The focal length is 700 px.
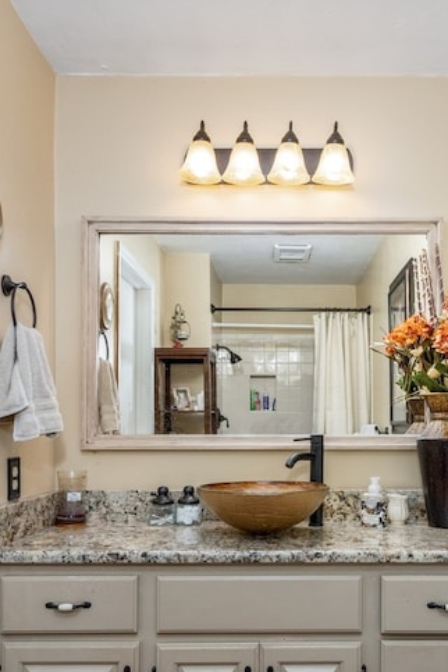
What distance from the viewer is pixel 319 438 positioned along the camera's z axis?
2421 millimetres

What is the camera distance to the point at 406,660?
1.85 metres

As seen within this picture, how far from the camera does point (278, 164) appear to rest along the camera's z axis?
264cm

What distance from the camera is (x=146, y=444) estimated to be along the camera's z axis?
8.52 ft

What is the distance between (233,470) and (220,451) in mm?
86

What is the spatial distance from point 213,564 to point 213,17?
171cm

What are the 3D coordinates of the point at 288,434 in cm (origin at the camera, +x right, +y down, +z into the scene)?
(24, 37, 256)

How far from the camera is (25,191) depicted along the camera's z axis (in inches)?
98.1

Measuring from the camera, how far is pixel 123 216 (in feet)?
8.99

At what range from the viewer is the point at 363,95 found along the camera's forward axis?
2713 millimetres

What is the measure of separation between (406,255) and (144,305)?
1002mm

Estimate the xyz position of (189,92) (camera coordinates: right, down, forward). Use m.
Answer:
(-0.11, -0.88, 2.77)

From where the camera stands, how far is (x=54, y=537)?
222 centimetres

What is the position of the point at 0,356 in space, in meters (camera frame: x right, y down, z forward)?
(-0.65, 0.07, 2.15)

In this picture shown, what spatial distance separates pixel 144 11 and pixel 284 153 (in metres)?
0.62

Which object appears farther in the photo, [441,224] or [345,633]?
[441,224]

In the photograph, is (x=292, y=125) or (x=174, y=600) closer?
(x=174, y=600)

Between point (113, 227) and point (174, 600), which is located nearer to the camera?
point (174, 600)

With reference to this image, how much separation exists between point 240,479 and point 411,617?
88 centimetres

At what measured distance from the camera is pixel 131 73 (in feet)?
9.11

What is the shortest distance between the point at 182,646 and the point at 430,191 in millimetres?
1827
